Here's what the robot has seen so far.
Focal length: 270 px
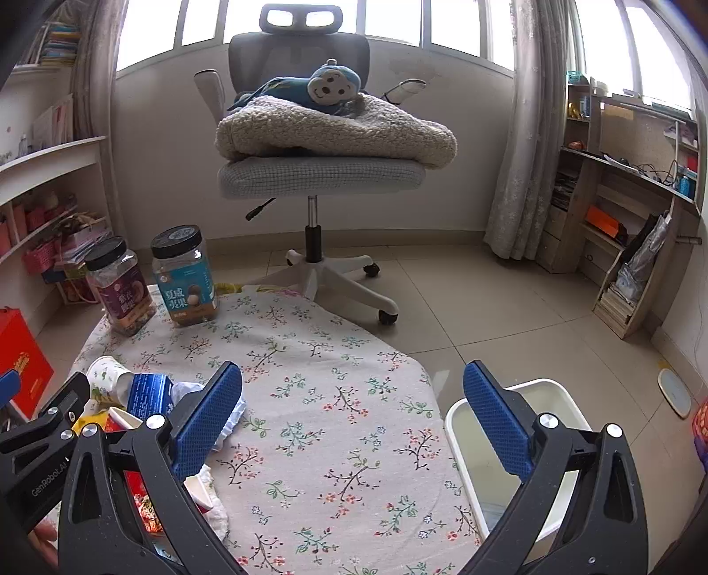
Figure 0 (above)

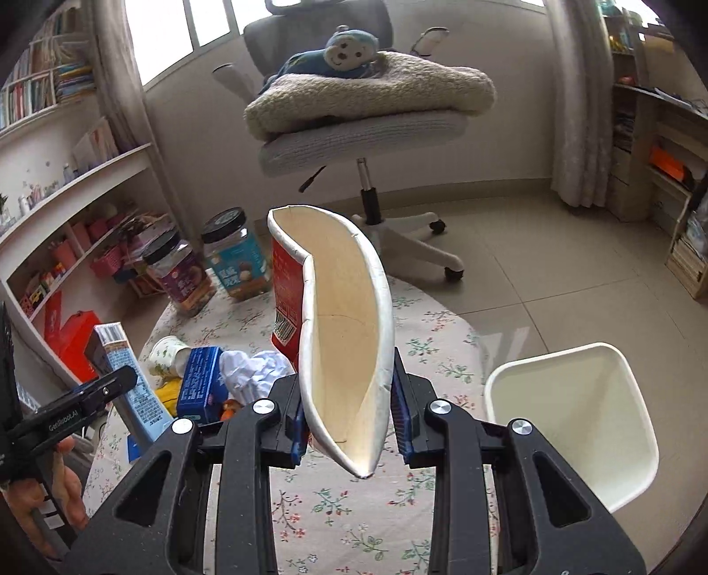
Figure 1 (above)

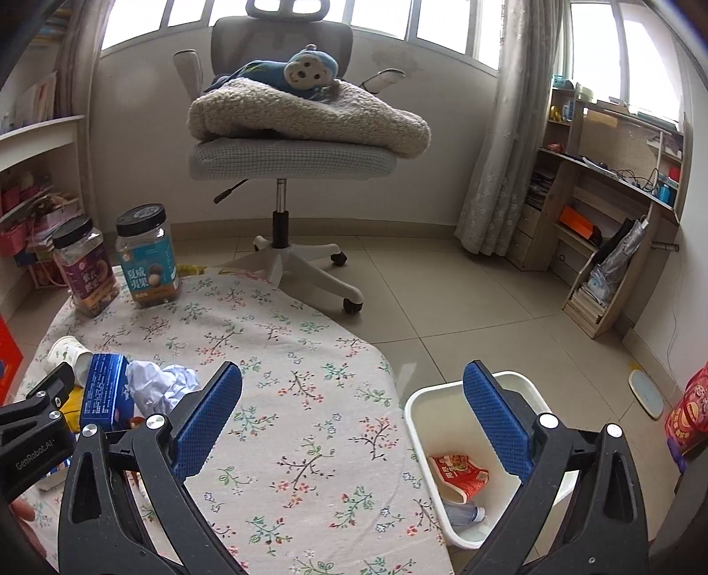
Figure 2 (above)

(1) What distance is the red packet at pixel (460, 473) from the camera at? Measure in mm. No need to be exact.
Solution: Approximately 411 mm
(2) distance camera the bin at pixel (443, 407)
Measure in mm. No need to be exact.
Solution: Approximately 351 mm
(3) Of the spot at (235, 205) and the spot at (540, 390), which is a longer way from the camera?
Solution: The spot at (235, 205)
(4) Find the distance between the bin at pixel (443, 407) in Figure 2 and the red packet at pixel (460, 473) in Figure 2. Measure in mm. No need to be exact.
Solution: Approximately 215 mm
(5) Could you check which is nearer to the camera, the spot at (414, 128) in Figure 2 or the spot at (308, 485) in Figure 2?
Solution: The spot at (308, 485) in Figure 2
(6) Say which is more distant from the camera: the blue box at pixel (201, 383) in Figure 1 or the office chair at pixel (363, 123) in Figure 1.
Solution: The office chair
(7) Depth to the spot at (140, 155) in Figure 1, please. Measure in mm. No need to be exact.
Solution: Approximately 924 mm
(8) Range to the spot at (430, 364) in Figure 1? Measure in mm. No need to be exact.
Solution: Approximately 320 mm
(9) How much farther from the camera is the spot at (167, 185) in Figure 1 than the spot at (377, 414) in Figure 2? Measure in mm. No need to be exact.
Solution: 814 mm
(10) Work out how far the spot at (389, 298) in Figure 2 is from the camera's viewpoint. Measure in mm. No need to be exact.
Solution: Approximately 985 mm
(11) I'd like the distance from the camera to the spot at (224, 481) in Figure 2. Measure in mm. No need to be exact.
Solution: Approximately 199 mm
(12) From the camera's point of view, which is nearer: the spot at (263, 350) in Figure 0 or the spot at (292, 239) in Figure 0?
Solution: The spot at (263, 350) in Figure 0
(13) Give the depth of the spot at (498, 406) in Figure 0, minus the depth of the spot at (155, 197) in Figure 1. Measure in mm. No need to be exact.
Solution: -1059 mm
